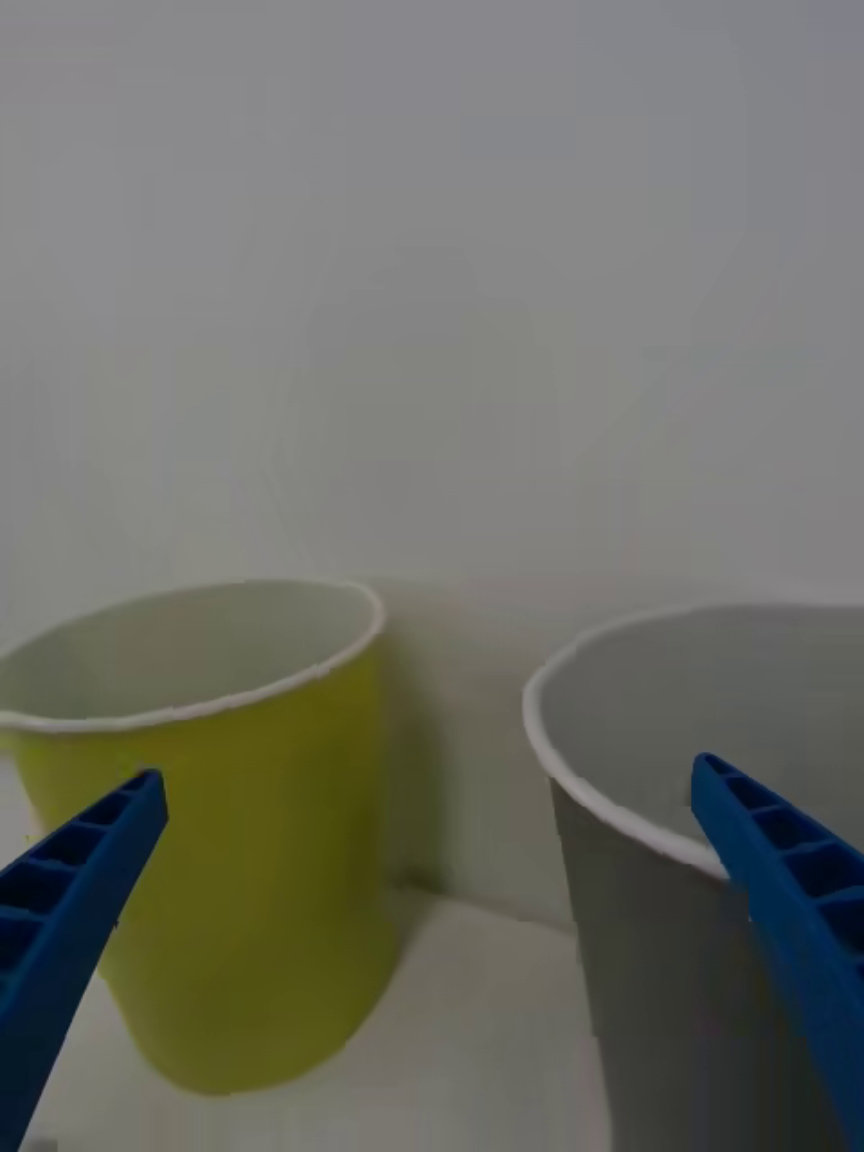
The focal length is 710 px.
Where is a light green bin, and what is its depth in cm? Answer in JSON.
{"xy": [254, 846], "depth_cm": 31.7}
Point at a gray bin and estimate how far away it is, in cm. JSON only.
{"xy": [701, 863], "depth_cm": 16.8}
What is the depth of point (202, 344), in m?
0.445
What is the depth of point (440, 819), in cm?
47.4
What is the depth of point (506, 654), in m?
0.408
